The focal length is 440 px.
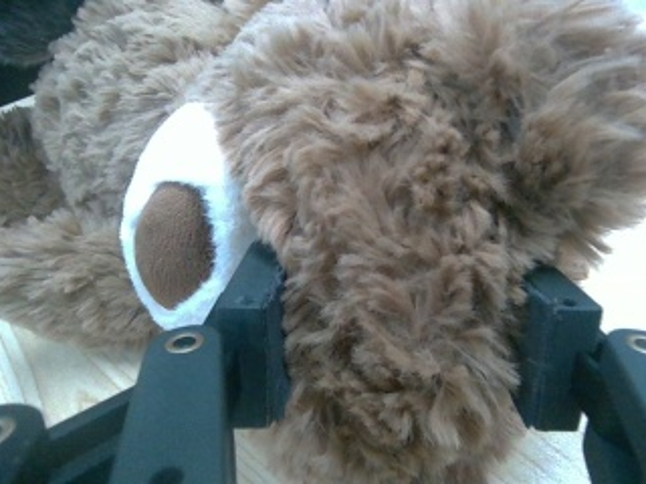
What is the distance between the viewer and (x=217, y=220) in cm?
9.5

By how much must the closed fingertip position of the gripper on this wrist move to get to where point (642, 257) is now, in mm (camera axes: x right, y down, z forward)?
(113, 0, 57)

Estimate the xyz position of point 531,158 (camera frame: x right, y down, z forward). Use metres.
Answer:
(0.035, -0.014, 0.072)

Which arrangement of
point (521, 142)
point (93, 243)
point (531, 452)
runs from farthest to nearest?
point (93, 243) > point (531, 452) > point (521, 142)

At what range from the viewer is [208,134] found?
0.093 metres

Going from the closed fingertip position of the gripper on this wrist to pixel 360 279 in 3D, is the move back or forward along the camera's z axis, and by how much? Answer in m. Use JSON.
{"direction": "back", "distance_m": 0.036}

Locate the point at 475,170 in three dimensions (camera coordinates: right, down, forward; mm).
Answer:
(26, -12, 74)

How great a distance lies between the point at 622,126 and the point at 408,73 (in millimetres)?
37

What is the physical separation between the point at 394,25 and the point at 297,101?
0.87 inches

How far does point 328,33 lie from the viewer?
83 mm

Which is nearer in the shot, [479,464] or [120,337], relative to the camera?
[479,464]

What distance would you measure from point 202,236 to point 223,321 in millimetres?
32

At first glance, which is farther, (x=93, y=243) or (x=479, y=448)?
(x=93, y=243)

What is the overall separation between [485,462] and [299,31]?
9.2 cm

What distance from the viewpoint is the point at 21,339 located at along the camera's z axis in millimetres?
203

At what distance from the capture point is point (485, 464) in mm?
84

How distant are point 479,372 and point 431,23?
6.2cm

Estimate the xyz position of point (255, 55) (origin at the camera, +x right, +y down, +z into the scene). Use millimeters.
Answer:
(-13, -38, 89)

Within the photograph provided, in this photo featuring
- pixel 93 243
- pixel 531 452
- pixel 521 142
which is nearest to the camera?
pixel 521 142

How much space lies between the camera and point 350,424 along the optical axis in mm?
80

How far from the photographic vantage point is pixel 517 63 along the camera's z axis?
0.072m

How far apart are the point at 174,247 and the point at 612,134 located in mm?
89

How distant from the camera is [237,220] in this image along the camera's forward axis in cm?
9.4

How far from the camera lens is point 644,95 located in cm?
6.8

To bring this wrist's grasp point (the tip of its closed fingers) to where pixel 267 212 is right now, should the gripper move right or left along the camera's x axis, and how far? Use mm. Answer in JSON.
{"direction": "left", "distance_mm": 26}

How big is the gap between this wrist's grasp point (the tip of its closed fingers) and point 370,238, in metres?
0.038
